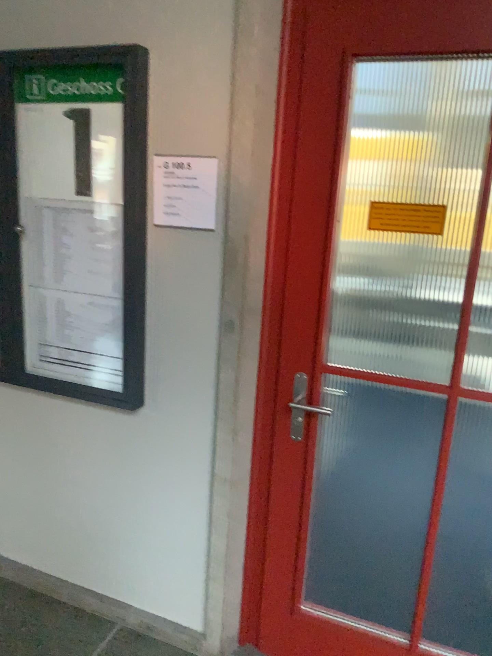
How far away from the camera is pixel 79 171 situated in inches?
69.8

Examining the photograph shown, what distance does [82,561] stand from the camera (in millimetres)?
2123

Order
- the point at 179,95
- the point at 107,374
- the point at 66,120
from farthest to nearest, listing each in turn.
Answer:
the point at 107,374, the point at 66,120, the point at 179,95

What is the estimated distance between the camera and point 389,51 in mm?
1417

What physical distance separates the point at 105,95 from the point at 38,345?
2.97 feet

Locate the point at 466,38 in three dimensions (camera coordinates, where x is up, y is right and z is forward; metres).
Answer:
(0.70, 0.55, 1.35)

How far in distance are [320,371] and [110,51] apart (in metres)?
1.15

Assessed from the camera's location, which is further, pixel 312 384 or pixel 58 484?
pixel 58 484

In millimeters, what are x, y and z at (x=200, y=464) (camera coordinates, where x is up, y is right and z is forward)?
(-482, -152, 1833)

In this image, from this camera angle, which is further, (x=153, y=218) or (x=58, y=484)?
(x=58, y=484)

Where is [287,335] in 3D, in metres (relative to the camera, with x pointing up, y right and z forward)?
(-0.05, 0.13, 1.70)

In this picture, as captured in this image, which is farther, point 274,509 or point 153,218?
point 274,509

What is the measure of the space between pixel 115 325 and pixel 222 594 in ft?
3.34

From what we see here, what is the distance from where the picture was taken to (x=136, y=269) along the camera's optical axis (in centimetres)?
171

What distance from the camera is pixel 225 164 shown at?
158cm

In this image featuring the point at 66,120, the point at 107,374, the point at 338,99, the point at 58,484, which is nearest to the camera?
the point at 338,99

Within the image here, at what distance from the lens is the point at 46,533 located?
85.4 inches

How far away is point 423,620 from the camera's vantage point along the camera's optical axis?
1.72 m

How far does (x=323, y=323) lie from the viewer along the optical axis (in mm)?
1625

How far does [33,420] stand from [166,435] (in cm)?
59

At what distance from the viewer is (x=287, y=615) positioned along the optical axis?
6.17 feet

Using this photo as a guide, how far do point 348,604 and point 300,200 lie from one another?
133cm

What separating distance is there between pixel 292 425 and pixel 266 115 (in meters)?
0.94
